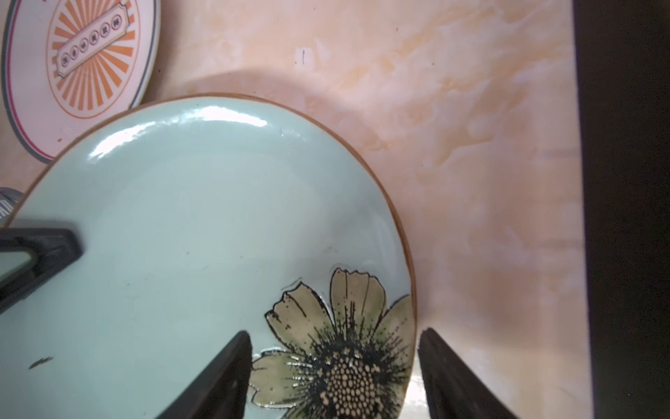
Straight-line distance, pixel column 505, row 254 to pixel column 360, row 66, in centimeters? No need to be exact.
Roughly 12 centimeters.
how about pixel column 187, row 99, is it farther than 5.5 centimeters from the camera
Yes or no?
yes
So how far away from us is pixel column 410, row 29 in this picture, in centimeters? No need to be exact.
It's roughly 13 centimeters from the lens.
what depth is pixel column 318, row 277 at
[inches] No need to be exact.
Maybe 5 inches.
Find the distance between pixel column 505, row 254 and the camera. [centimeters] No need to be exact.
I'd estimate 11 centimeters.
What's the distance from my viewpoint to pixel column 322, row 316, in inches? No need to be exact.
I'd estimate 5 inches.
